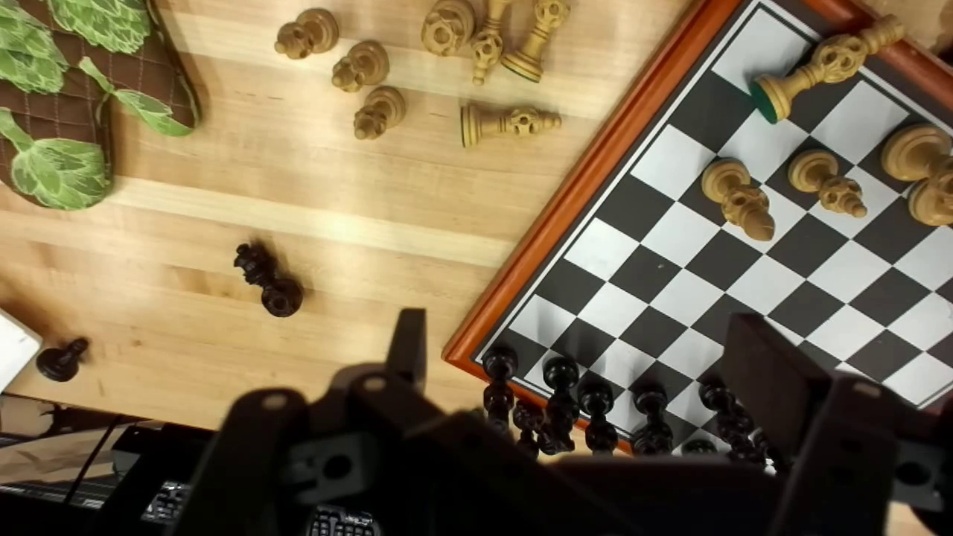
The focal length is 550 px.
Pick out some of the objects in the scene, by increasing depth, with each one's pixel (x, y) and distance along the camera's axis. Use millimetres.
light wooden chess piece: [837, 59], 308 mm
light wooden chess piece: [450, 25], 328 mm
light wooden chess piece: [922, 154], 334 mm
light wooden chess piece: [488, 44], 341 mm
light wooden chess piece: [315, 30], 342 mm
light wooden chess piece: [817, 170], 346 mm
light wooden chess piece: [526, 62], 347 mm
light wooden chess piece: [367, 63], 348 mm
light wooden chess piece: [727, 183], 352 mm
light wooden chess piece: [385, 108], 364 mm
light wooden chess piece: [476, 124], 369 mm
green brown oven mitt: [63, 63], 374 mm
chessboard: [638, 279], 415 mm
black chess piece: [656, 437], 422 mm
black chess piece: [281, 297], 451 mm
black chess piece: [561, 374], 452 mm
black chess piece: [500, 364], 453 mm
black chess piece: [595, 398], 463 mm
black chess piece: [528, 418], 486 mm
black chess piece: [58, 365], 529 mm

